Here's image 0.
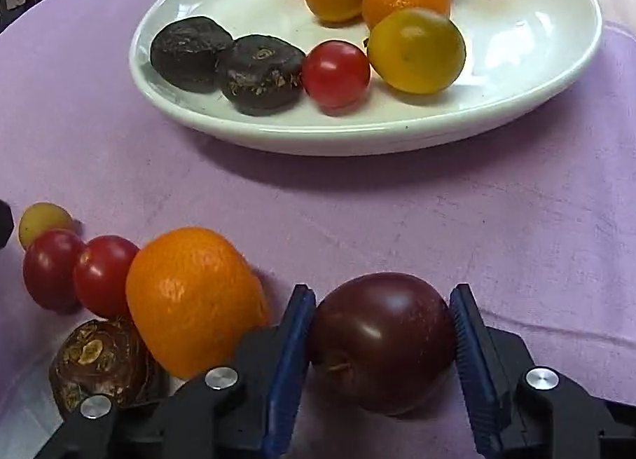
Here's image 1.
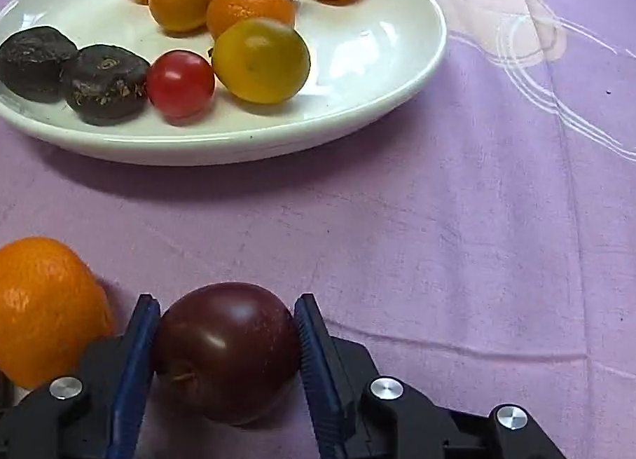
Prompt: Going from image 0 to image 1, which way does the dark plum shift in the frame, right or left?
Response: left

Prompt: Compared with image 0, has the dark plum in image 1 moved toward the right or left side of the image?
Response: left

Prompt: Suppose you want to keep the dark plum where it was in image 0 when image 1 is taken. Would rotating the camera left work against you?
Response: no

